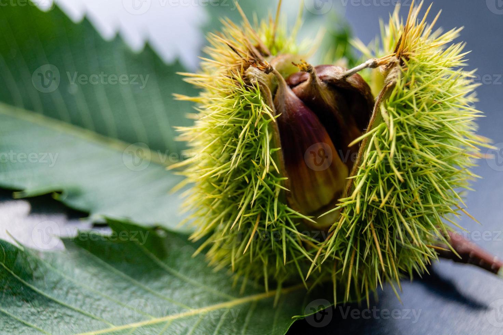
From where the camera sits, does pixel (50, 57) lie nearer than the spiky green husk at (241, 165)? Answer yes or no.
no

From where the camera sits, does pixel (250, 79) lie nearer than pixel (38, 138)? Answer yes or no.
yes

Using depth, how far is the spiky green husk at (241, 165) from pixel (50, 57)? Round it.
about 3 in

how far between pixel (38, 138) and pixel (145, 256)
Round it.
about 2 in

